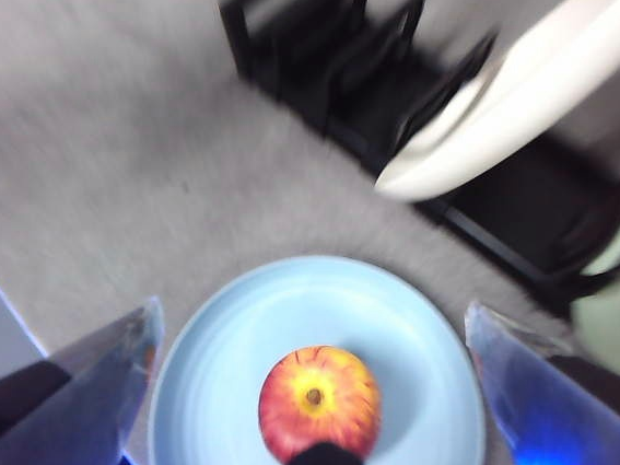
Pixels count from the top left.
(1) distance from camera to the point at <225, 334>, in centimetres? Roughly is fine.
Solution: The point at <225, 334> sits 34 cm from the camera.
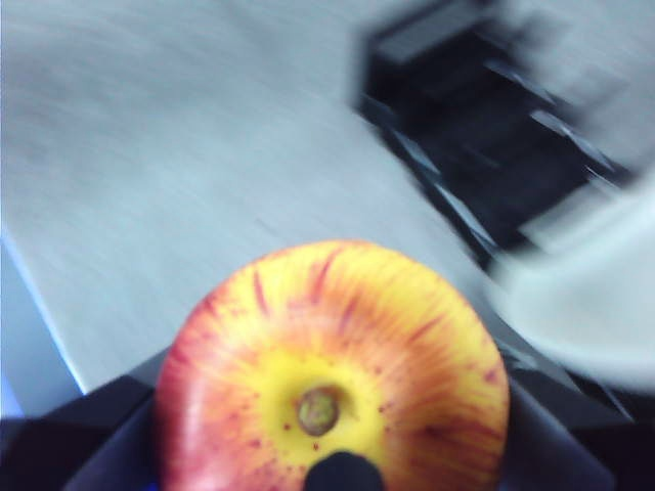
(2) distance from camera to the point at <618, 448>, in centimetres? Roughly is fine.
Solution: The point at <618, 448> sits 8 cm from the camera.
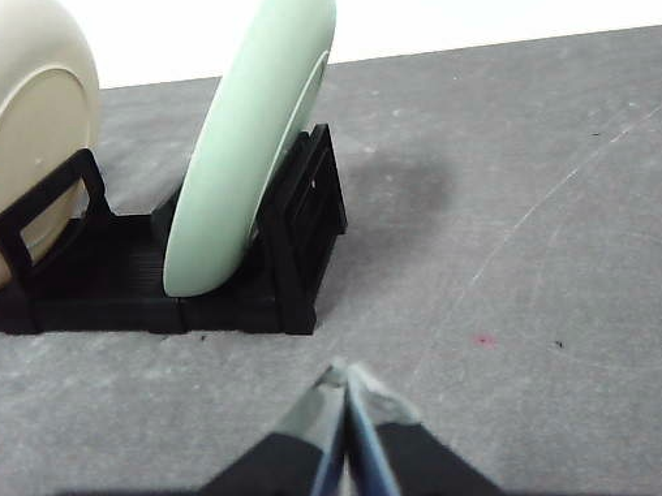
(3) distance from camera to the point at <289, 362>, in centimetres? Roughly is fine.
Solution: The point at <289, 362> sits 31 cm from the camera.
